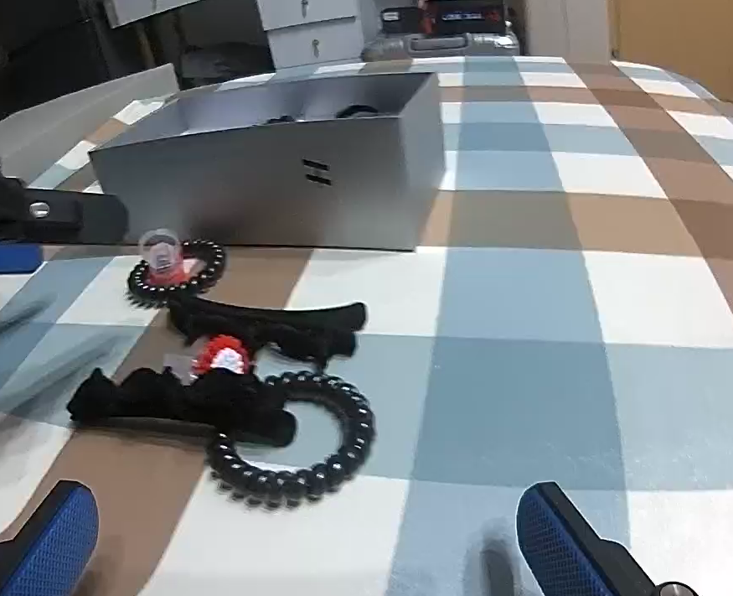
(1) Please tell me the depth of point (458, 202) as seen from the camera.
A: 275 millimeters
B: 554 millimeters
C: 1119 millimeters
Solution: A
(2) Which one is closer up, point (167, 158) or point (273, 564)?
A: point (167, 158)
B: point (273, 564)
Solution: B
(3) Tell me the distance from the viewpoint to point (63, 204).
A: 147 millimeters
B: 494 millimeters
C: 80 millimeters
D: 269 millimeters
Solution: A
